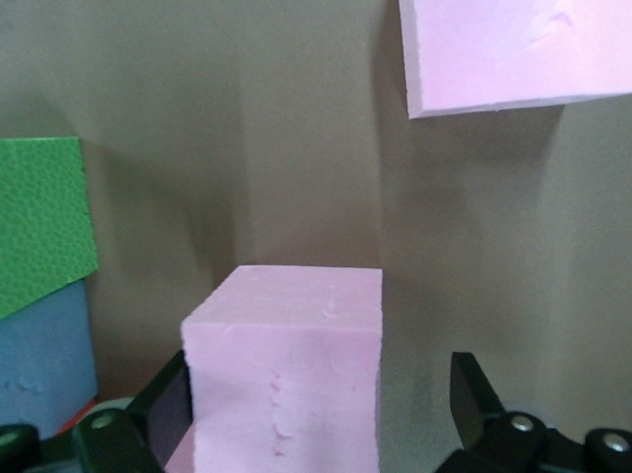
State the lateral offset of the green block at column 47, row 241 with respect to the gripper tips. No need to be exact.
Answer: Maybe 4 in left.
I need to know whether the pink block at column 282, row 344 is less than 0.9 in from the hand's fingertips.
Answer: nope
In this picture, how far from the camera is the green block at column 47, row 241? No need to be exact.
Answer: Maybe 6 in.
